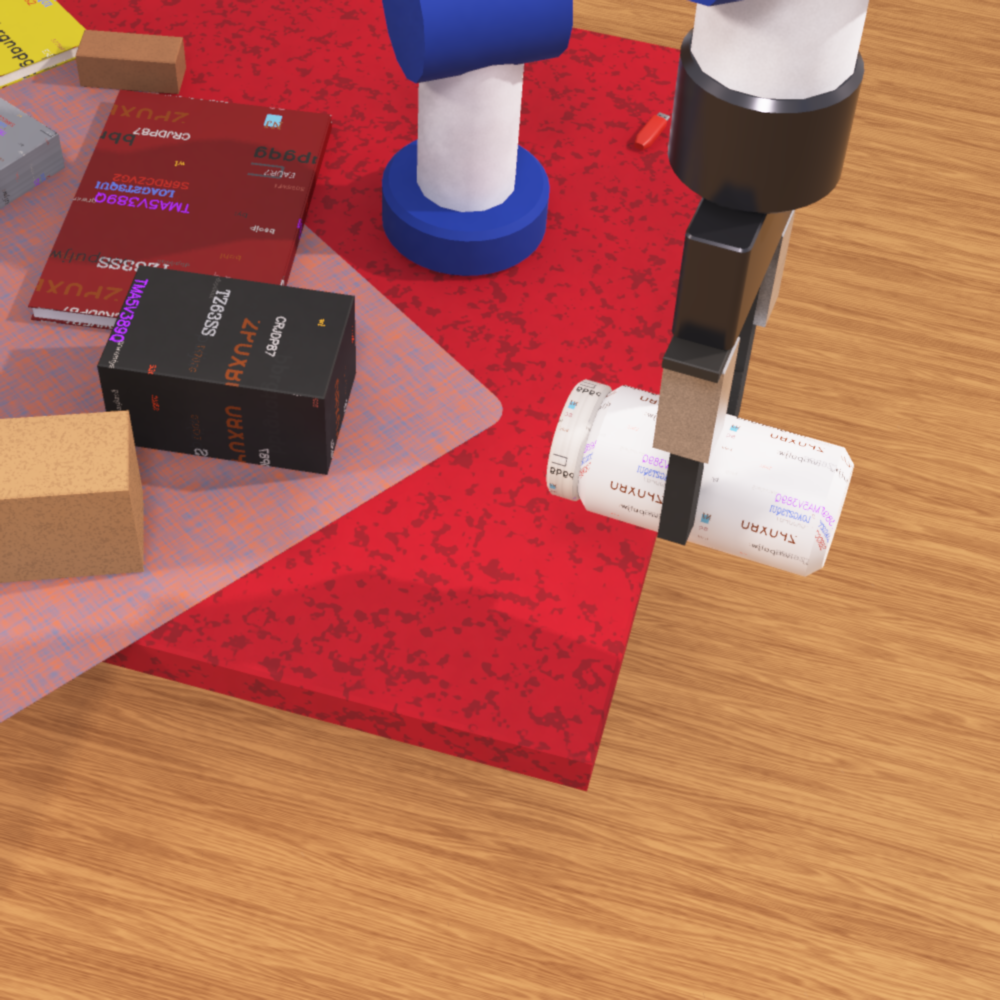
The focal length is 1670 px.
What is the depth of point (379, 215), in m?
1.02
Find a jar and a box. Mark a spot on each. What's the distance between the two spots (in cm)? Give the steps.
Jar: pixel (741, 488), depth ≈ 72.8 cm
Box: pixel (232, 368), depth ≈ 85.2 cm
Difference across the image ≈ 24.9 cm
Depth difference = 85.2 − 72.8 = 12.4 cm
Distance = √(difference across the image² + depth difference²) = √(24.9² + 12.4²) = 27.8 cm
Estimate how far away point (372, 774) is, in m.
1.49
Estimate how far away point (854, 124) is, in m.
2.11
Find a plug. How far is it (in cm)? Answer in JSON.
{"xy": [651, 131], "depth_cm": 107.6}
